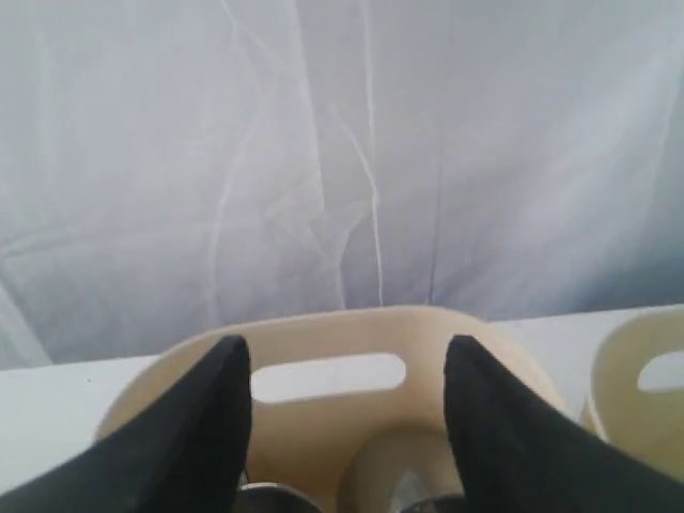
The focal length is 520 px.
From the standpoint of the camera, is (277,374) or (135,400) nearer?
(135,400)

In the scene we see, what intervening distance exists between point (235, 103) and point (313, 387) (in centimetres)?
21.3

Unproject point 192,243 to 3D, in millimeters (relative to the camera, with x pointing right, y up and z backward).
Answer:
(-126, -9, -447)

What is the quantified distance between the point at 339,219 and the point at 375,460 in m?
0.208

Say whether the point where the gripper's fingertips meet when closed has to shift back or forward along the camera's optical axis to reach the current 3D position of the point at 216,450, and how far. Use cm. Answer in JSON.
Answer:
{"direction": "back", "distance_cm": 2.6}

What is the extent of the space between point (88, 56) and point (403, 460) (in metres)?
0.312

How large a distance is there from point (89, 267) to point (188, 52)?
0.216 m

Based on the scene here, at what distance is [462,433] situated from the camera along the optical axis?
10.5 cm

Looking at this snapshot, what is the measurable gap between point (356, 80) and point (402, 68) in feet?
0.107

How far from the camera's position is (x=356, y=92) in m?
0.372

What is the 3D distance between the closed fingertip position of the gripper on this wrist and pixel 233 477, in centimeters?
3.2

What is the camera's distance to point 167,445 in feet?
0.244

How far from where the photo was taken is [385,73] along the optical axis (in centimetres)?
36.4

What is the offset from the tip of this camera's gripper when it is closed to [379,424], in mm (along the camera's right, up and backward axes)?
(19, -71, -163)

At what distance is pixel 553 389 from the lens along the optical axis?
0.207 metres

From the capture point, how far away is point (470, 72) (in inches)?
14.54

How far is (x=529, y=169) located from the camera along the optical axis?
42.4 centimetres

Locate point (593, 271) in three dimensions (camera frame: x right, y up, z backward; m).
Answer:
(0.231, -0.036, -0.485)

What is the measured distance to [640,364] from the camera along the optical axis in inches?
9.66

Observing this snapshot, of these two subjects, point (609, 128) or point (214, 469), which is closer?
point (214, 469)

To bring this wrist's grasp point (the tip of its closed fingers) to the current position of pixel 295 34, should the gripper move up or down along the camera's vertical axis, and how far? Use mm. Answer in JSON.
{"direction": "up", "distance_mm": 160}

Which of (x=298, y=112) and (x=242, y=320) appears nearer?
(x=298, y=112)

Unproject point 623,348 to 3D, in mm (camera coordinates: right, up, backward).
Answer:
(125, -51, -235)

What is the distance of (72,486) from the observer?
63 millimetres

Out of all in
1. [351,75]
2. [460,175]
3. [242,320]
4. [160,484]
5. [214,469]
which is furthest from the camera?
[242,320]

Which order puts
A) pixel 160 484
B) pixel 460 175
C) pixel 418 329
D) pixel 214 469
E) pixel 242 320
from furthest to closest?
pixel 242 320 > pixel 460 175 > pixel 418 329 > pixel 214 469 > pixel 160 484

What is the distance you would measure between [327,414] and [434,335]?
7.5 cm
